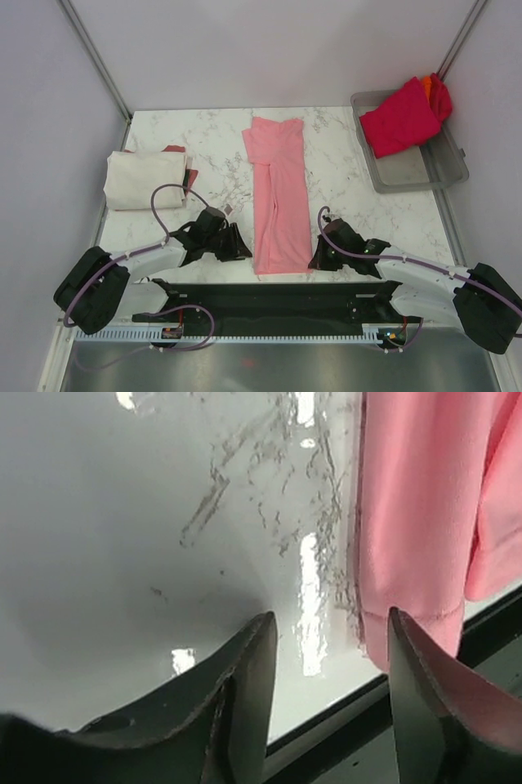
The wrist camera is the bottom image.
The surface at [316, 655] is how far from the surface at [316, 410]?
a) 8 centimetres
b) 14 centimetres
a
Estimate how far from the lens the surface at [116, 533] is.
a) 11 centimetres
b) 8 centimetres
a
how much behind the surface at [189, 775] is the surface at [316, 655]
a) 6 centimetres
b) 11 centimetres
b
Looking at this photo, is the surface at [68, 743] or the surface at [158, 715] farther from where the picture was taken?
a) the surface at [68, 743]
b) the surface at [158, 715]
b
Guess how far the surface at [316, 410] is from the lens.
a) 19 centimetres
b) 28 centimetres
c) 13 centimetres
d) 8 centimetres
c
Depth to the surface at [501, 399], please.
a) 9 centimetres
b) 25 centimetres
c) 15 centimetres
c
